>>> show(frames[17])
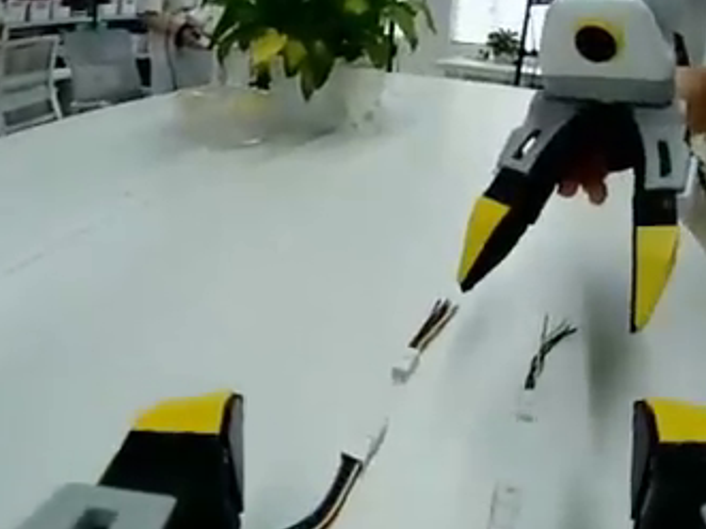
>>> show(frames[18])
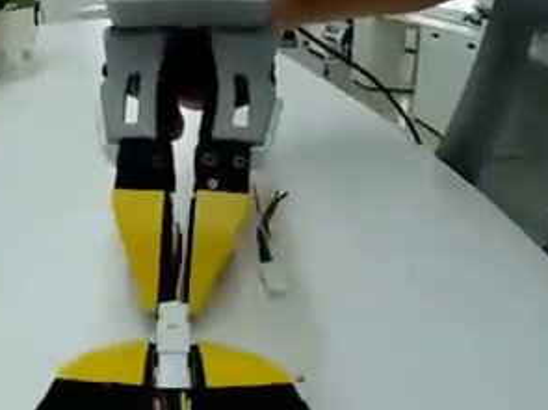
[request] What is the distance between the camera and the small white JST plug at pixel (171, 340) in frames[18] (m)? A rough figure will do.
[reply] about 0.12 m
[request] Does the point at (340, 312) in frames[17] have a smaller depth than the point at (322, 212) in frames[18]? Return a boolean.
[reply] false
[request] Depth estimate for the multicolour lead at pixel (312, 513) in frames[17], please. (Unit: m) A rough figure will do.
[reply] about 0.16 m
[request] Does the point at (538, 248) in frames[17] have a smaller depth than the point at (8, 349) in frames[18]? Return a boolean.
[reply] false
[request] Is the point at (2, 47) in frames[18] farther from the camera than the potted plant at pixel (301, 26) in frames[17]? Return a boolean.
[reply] false
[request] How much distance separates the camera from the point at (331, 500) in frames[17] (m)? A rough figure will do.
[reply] about 0.16 m
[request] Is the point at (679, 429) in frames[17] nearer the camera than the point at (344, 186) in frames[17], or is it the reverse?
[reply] the point at (679, 429) in frames[17]
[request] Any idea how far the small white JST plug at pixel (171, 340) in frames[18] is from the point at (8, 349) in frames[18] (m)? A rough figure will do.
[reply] about 0.07 m
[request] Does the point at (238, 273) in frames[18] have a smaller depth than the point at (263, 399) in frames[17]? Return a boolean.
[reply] true
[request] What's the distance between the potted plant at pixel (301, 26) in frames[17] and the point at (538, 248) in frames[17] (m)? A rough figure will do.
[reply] about 0.46 m
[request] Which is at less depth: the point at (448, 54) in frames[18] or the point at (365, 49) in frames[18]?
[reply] the point at (448, 54) in frames[18]
